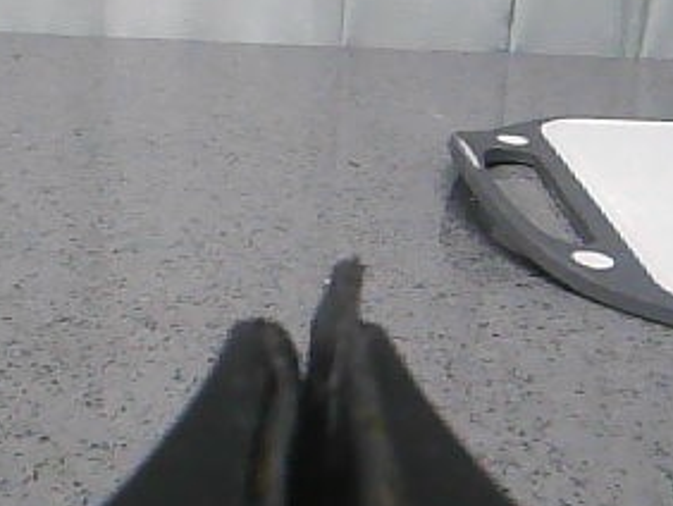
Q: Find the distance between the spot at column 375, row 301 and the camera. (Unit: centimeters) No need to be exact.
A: 41 centimeters
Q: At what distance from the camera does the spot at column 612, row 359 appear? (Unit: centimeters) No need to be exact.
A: 38 centimeters
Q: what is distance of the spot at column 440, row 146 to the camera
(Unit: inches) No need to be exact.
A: 23 inches
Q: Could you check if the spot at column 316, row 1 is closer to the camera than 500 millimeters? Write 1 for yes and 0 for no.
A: 0
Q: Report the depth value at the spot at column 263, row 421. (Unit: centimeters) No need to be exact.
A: 10 centimeters
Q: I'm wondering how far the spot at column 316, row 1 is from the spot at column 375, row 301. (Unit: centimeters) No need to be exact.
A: 41 centimeters
